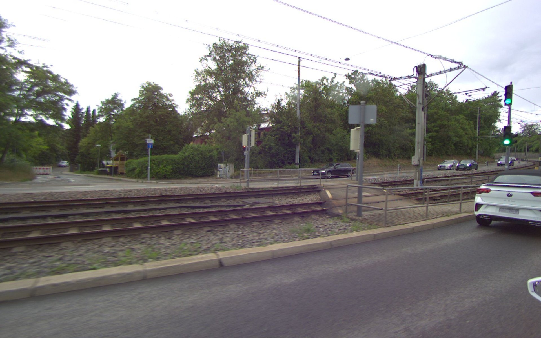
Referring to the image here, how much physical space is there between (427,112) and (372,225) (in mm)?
50895

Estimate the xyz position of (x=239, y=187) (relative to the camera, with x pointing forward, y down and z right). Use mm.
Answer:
(14077, 818, -1707)

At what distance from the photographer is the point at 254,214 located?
7.35 m

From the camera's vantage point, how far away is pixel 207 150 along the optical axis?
30.7 meters

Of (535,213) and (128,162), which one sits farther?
(128,162)

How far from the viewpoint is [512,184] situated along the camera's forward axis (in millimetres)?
6102

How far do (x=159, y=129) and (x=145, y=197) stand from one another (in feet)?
82.2

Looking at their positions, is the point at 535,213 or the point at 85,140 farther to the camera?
the point at 85,140

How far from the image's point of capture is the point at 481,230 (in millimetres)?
6609

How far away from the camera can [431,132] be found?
48.0 metres

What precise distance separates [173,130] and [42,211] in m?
28.7

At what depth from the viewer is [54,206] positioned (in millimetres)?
8153

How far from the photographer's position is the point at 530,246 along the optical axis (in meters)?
5.72

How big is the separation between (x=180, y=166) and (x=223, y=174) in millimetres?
5185

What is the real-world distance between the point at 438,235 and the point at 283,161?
80.4ft

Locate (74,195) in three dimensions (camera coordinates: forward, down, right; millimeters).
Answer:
(10406, 880, -7431)

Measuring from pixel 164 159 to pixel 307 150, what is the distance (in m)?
15.7

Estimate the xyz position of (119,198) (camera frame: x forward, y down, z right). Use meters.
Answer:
(10.35, 0.99, -5.71)

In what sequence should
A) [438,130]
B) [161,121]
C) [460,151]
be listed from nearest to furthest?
[161,121] → [438,130] → [460,151]

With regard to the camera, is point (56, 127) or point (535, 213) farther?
point (56, 127)

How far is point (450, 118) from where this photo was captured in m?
55.2

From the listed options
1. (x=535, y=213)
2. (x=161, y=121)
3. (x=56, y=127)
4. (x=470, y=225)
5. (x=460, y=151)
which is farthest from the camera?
(x=460, y=151)

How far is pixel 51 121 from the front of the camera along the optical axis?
100 ft
